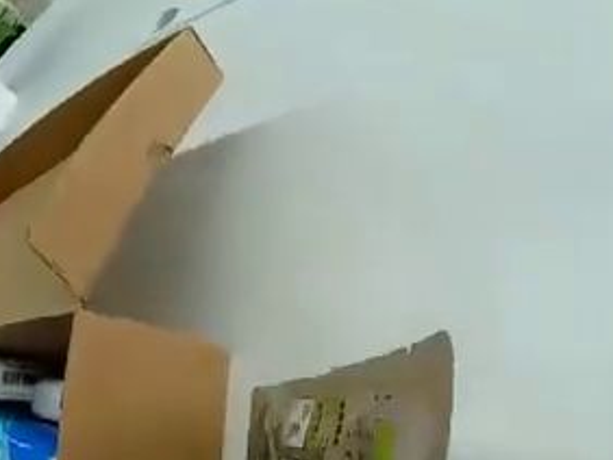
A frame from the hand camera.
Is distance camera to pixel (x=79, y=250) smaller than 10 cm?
No

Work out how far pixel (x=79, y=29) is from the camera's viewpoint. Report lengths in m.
0.654 m

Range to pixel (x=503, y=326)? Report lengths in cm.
16.1 cm

